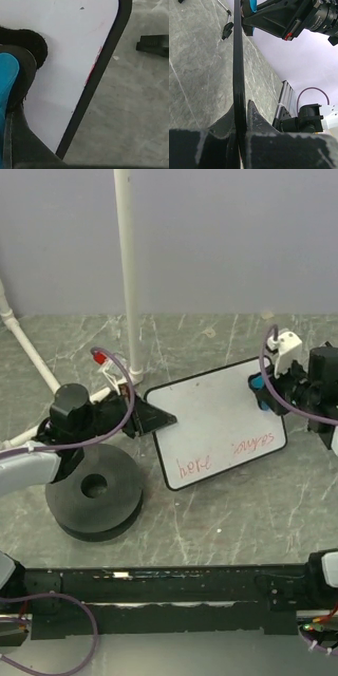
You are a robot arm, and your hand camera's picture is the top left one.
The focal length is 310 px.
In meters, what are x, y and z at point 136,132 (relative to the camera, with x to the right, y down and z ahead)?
(0.049, 0.048, 0.338)

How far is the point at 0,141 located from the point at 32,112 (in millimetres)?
29

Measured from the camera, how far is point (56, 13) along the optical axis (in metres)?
0.124

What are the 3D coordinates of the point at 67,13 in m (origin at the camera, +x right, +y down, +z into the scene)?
(-0.007, -0.028, 0.124)

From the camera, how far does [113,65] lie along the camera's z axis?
340 mm

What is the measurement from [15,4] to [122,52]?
0.769 ft

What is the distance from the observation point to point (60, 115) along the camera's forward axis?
0.146 meters

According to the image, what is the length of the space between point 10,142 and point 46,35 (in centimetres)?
5.2

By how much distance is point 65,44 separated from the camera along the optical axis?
0.131 metres

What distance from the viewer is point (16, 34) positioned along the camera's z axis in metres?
0.126

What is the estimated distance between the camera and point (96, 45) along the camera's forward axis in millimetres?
133

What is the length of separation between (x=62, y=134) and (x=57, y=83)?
1.10 inches

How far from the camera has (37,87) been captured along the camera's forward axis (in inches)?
5.49

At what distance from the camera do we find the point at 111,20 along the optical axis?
0.421 feet

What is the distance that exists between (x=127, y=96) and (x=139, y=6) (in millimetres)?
99

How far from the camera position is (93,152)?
0.323 metres

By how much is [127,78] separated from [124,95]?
0.018 metres

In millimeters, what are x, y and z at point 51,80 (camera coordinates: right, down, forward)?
(-15, -2, 138)

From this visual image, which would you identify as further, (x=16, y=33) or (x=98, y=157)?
(x=98, y=157)

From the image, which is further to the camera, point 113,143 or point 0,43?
point 113,143
